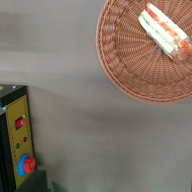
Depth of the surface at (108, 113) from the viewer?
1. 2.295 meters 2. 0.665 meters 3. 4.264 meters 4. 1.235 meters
2
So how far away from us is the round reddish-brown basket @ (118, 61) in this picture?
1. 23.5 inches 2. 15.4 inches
1
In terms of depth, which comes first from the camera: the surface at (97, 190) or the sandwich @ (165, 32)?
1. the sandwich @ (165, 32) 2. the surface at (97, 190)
1
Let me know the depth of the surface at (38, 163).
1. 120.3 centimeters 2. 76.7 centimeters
2
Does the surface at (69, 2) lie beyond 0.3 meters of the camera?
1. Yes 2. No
1
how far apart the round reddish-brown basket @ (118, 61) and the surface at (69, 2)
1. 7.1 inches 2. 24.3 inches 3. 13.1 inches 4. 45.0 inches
1
